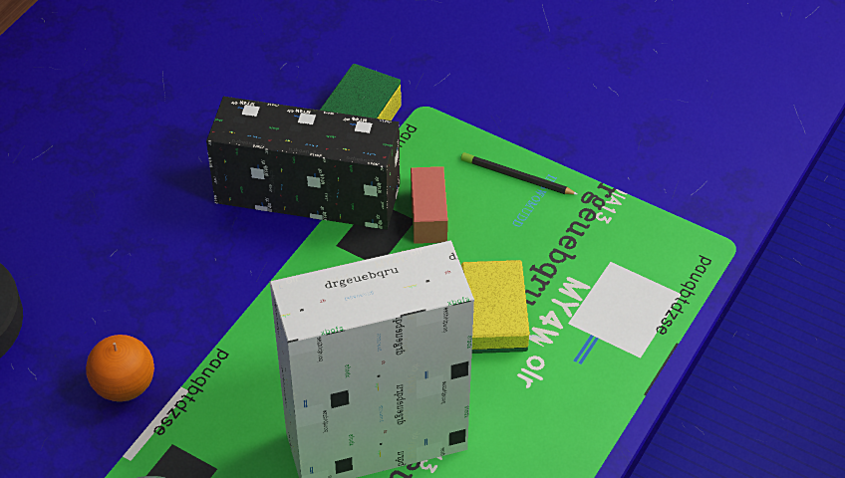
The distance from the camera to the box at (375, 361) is 1.38m.
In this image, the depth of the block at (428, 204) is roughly 1.67m.
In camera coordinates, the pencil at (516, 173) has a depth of 1.73m.
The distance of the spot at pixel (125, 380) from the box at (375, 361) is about 0.27m.
